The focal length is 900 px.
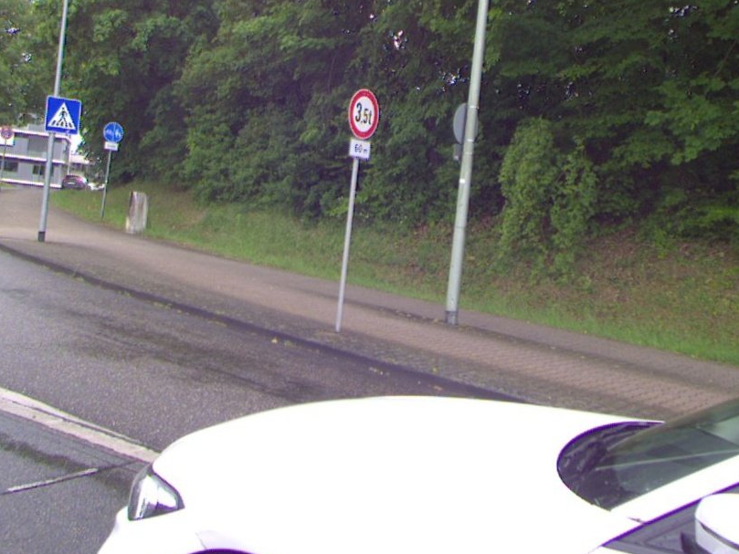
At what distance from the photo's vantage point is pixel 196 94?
28909mm

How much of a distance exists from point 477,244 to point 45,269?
8.91 meters

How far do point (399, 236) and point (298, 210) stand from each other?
3.82 metres

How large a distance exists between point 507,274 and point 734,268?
412 cm

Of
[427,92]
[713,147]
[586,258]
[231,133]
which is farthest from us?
[231,133]

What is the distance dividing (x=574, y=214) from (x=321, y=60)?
747 centimetres

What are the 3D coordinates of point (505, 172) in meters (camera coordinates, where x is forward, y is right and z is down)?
(21.64, 3.21, -2.42)

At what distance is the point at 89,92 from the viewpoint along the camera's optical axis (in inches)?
1248

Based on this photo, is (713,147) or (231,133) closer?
(713,147)

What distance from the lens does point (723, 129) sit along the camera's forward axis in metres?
15.3

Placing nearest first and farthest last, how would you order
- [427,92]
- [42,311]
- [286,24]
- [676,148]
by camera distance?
[42,311] → [676,148] → [427,92] → [286,24]

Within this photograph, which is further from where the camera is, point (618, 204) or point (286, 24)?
point (286, 24)

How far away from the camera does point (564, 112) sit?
19248 mm

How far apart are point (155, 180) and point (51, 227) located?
13.8 m

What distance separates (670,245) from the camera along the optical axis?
17331 millimetres

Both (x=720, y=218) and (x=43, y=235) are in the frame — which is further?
(x=43, y=235)

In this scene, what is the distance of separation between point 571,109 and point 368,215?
5212 millimetres

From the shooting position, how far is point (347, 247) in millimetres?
20973

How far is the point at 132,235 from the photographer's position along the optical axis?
24608 millimetres

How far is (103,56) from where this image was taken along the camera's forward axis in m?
28.3

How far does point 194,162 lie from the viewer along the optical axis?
92.1ft

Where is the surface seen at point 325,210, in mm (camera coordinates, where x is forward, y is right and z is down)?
(22468, -1127, -1617)

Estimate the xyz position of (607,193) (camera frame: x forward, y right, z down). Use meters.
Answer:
(17.95, 4.64, -1.58)
